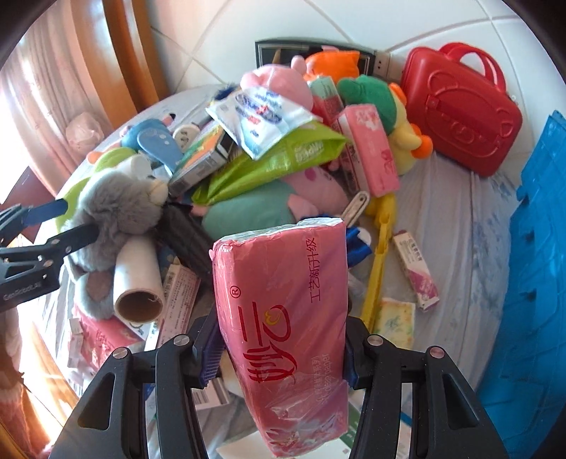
Let me check the distance from the table at <460, 212> to the pink tissue pack at <283, 318>.
Roughly 40.1cm
Let me check the distance from the spot at pixel <142, 331> to the spot at pixel <154, 242>.
Roughly 8.6cm
Let me check the distance from the spot at pixel <406, 326> to the spot at pixel <174, 90>.
Roughly 103.0cm
